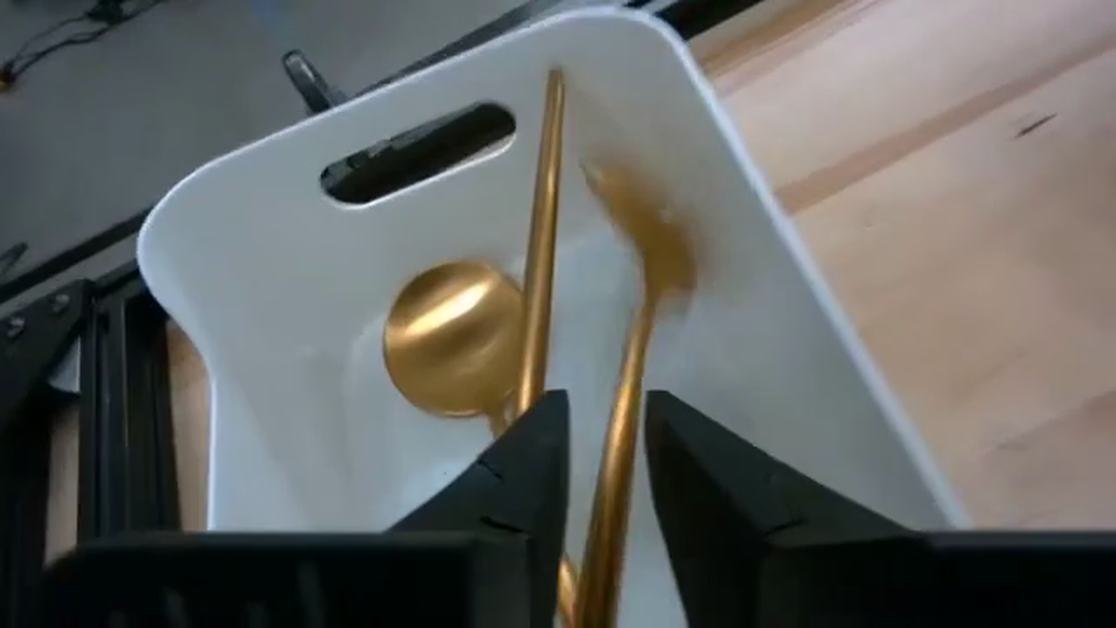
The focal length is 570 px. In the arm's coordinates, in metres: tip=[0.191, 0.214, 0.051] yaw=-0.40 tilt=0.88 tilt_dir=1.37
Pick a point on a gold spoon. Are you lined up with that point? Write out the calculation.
Gold spoon: at (455, 316)
Going straight down, the gripper lands at: (648, 486)
Offset right in the image: about -0.052 m
Offset up in the image: about 0.048 m
Image right, in the arm's axes = (cos(yaw), sin(yaw)) = (cos(-0.40), sin(-0.40)) = (0.921, -0.389)
Image up, in the arm's axes = (-sin(yaw), cos(yaw)) = (0.389, 0.921)
Move = offset right * image right + offset up * image up = -0.052 * (0.921, -0.389) + 0.048 * (0.389, 0.921) = (-0.029, 0.064) m
New position = tip + move = (0.191, 0.214) + (-0.029, 0.064) = (0.162, 0.278) m
Length of the move = sqrt((-0.029)^2 + 0.064^2) = 0.070 m
Lined up (within 0.02 m)? 0.070 >= 0.02, so no
